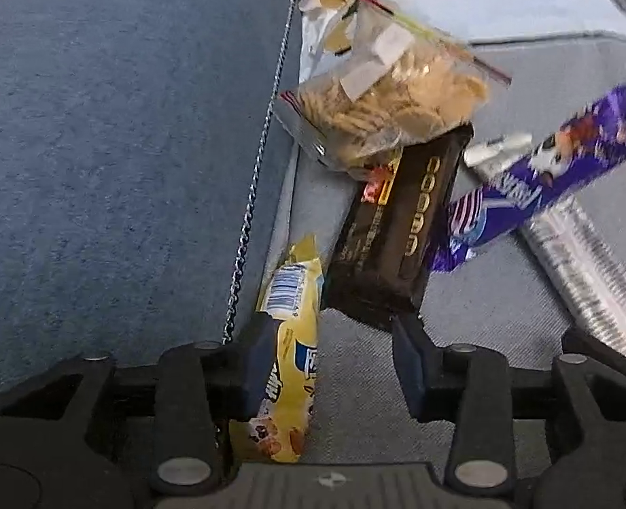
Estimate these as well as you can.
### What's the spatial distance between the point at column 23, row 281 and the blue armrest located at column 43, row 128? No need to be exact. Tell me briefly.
About 46 millimeters apart.

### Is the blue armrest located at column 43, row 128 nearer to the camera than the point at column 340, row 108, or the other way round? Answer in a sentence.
I'd say the blue armrest located at column 43, row 128.

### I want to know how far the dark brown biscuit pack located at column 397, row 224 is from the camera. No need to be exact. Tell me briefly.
234 millimeters from the camera.

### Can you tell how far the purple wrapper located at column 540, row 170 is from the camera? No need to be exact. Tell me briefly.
Roughly 189 millimeters from the viewpoint.

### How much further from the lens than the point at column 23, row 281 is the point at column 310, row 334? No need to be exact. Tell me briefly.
Close to 105 millimeters.

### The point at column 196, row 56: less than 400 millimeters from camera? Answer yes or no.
yes

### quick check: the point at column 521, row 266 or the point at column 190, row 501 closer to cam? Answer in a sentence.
The point at column 190, row 501 is closer.

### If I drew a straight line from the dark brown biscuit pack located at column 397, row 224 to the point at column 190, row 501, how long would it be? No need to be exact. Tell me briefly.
approx 191 millimeters

